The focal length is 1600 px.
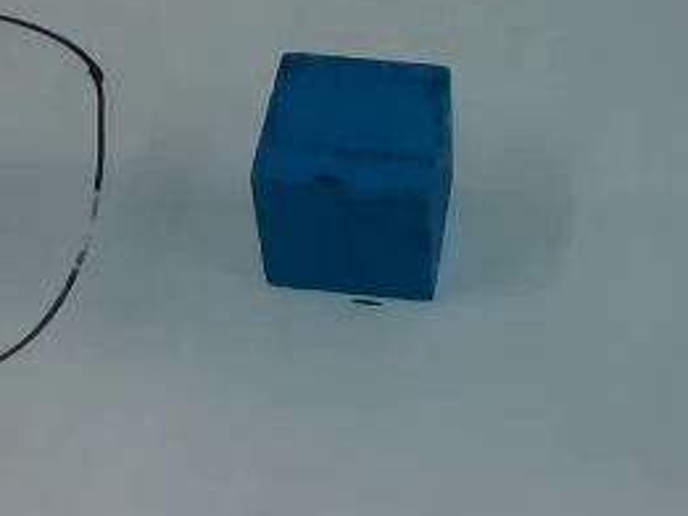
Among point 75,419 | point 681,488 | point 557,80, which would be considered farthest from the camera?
point 557,80

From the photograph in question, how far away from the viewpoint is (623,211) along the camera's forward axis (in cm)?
48.0

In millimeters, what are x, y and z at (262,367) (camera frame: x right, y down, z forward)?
(-23, 31, 454)

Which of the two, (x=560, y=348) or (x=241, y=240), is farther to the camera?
(x=241, y=240)

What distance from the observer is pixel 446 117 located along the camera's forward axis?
1.473 ft

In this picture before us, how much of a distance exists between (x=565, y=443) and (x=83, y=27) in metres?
0.227

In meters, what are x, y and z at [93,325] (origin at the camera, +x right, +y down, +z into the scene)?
(-0.072, 0.019, 0.468)

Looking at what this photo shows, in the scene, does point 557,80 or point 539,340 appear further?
point 557,80

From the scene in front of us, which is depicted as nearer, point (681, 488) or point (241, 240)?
point (681, 488)

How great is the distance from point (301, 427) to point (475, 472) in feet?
0.163

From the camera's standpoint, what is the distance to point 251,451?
17.22 inches

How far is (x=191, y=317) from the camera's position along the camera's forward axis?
46.7 centimetres

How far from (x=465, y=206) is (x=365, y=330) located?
0.179 ft

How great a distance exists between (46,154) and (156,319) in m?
0.078

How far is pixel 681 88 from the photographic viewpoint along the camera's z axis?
20.13 inches

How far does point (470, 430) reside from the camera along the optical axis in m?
0.436

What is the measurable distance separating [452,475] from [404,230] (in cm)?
6.8

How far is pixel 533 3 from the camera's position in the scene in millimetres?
540

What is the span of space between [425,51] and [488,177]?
5.9cm

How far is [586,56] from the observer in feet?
1.714

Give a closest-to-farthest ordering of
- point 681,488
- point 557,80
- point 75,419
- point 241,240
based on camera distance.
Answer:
1. point 681,488
2. point 75,419
3. point 241,240
4. point 557,80

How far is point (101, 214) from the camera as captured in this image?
19.44 inches

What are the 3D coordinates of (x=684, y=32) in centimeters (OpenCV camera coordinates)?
(11.2, -7.5, 52.6)
